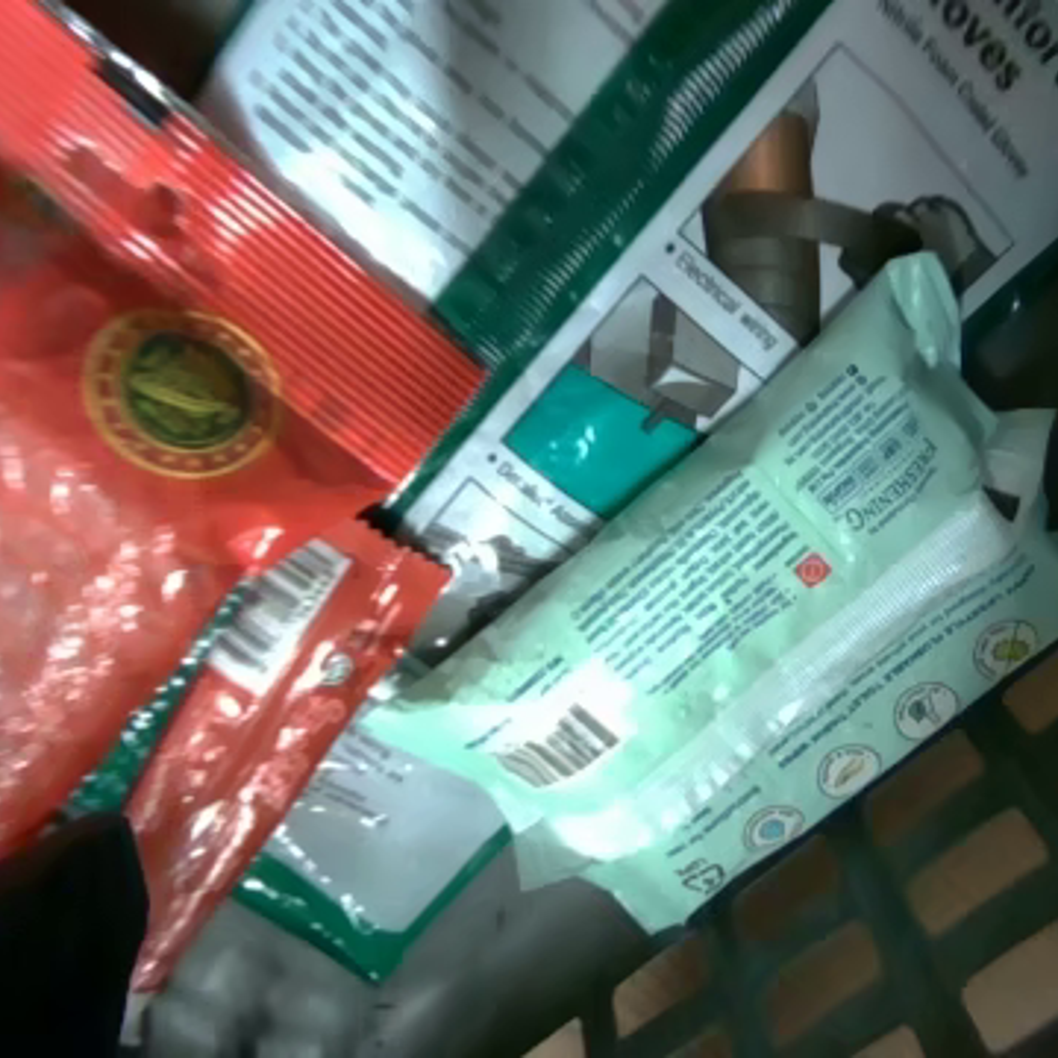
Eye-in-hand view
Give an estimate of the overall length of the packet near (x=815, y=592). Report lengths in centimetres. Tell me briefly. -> Measured end to end, the packet near (x=815, y=592) is approximately 13.1cm.
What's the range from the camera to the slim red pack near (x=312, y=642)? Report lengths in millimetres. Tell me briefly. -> The depth of the slim red pack near (x=312, y=642) is 180mm.
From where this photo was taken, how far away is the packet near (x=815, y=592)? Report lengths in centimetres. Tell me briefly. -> The camera is separated from the packet near (x=815, y=592) by 17.0cm.
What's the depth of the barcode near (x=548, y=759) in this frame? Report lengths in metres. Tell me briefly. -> In camera coordinates, the barcode near (x=548, y=759) has a depth of 0.181m.
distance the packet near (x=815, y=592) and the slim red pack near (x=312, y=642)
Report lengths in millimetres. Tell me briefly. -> From the packet near (x=815, y=592) to the slim red pack near (x=312, y=642) it is 94mm.
